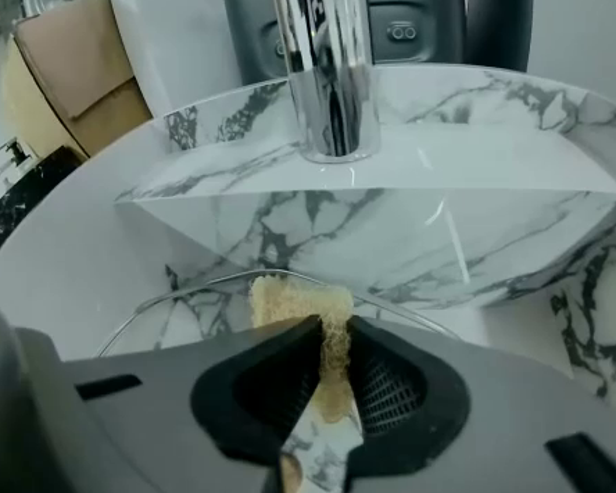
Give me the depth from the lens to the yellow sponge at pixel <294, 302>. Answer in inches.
Depth: 4.6 in.
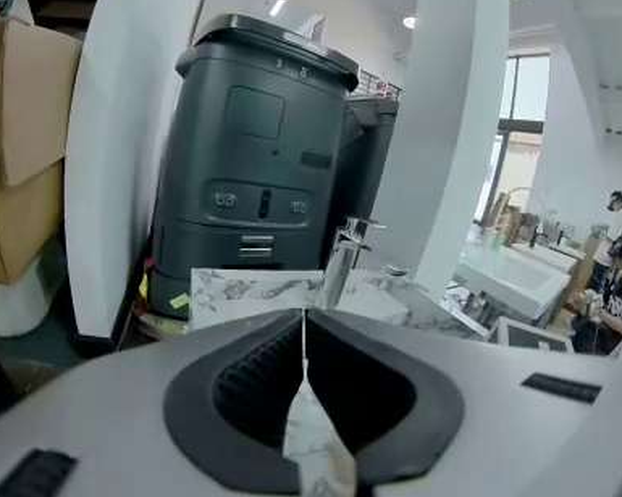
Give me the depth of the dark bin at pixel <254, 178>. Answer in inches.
Depth: 25.2 in.
